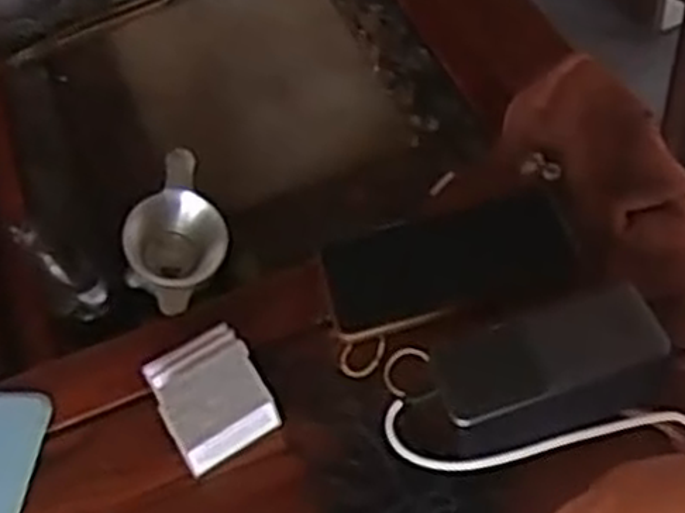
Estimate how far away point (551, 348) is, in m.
0.564
